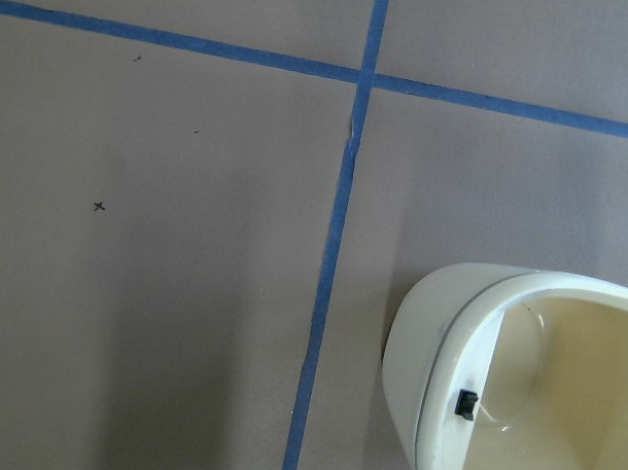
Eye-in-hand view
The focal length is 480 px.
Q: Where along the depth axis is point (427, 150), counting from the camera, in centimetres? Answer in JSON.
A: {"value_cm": 34}
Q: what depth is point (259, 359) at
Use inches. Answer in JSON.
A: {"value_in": 13}
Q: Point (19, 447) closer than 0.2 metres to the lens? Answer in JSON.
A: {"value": false}
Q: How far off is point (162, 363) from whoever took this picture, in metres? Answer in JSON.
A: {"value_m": 0.34}
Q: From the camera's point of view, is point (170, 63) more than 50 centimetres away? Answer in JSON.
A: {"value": false}
